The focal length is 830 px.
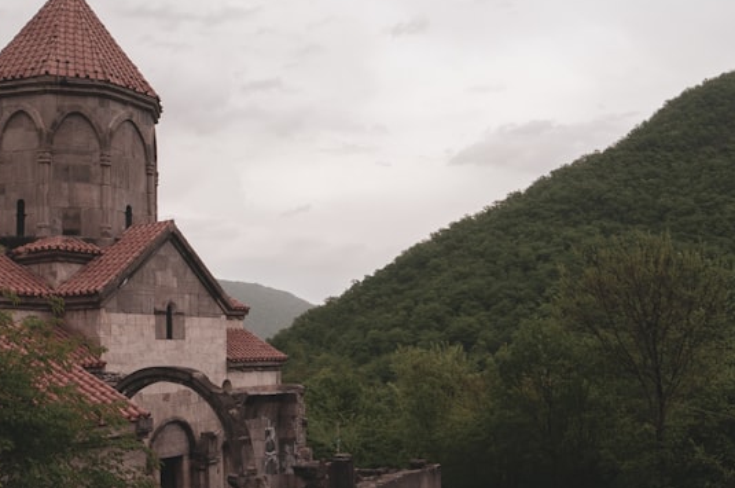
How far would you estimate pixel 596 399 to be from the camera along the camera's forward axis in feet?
80.3

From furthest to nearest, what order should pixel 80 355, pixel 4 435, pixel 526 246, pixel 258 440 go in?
1. pixel 526 246
2. pixel 258 440
3. pixel 80 355
4. pixel 4 435

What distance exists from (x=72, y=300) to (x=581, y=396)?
15.0 metres

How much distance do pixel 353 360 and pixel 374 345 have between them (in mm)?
1465

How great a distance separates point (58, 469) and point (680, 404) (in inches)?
776

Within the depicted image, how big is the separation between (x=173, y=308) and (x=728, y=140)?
141ft

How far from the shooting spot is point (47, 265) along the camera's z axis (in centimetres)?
1775

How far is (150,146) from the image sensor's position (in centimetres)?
2069

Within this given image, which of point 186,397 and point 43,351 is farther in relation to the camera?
point 186,397

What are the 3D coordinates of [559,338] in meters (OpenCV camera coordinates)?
(5.81, 2.88, 24.82)

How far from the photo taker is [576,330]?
25.9m

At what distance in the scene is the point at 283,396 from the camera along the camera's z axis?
2262cm

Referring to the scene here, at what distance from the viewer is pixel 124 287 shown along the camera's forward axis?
16.9 m

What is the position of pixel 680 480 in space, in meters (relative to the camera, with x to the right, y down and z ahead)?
(8.67, 6.54, 22.37)

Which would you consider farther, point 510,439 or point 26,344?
point 510,439

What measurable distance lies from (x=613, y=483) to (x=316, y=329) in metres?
30.4

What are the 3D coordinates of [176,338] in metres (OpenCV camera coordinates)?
(-4.12, 2.07, 18.01)

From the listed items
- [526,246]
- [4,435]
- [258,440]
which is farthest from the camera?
[526,246]

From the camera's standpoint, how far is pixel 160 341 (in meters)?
17.6

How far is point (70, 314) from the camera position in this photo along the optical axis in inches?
662

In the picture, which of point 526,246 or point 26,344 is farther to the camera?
point 526,246

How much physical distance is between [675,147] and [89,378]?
46319 millimetres

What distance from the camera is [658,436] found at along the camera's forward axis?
23392 mm
